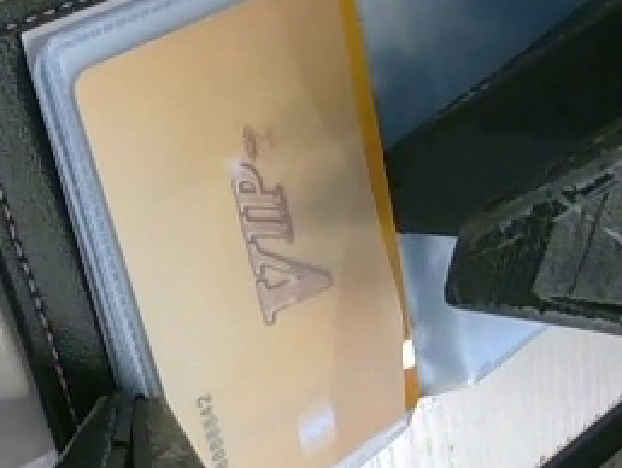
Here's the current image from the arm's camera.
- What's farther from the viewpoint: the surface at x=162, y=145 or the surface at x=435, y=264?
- The surface at x=435, y=264.
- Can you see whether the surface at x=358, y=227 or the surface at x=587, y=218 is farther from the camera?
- The surface at x=358, y=227.
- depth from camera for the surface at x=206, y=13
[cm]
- 14.4 centimetres.
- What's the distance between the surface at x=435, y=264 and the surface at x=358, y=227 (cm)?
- 2.5 centimetres.
